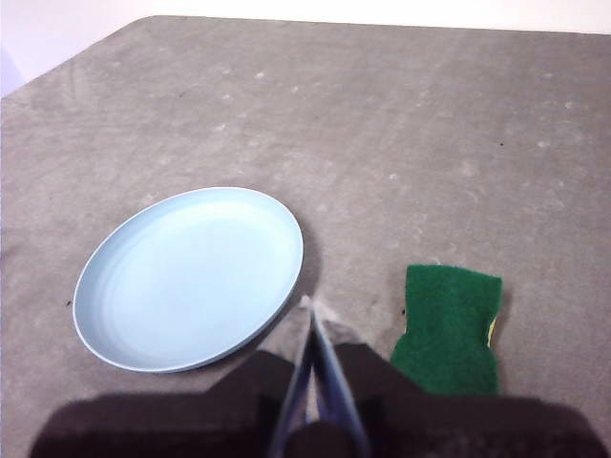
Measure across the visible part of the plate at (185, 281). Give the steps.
Actual span ≈ 19.7 cm
Edge pixels: (79, 334), (298, 225)
Apparent span = √((298 − 79)² + (334 − 225)²) = 245 px
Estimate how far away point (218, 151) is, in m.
0.538
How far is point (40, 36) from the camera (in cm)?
94.8
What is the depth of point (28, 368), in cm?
35.6
